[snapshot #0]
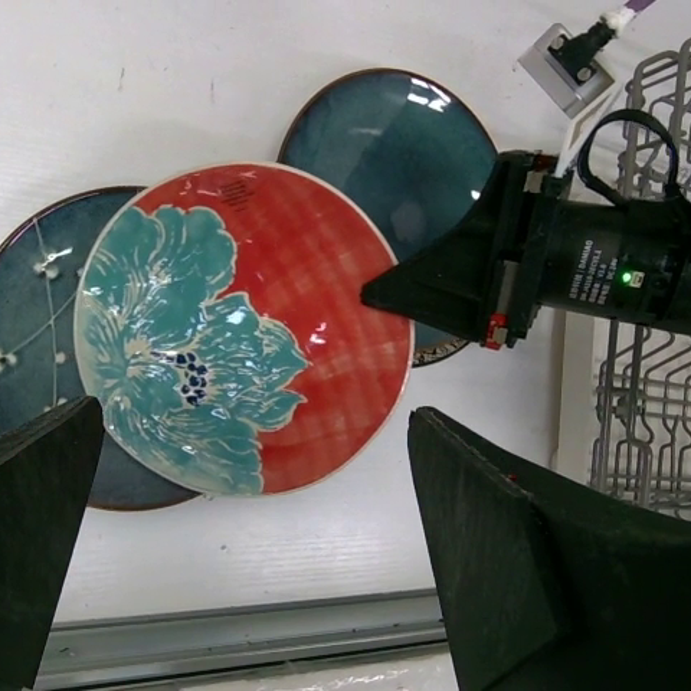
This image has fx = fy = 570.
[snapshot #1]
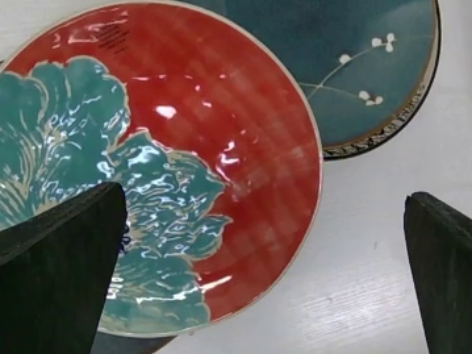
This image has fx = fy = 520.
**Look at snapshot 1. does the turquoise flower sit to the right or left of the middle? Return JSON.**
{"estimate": "left"}

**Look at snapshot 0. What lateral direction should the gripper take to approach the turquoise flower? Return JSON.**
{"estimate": "left"}

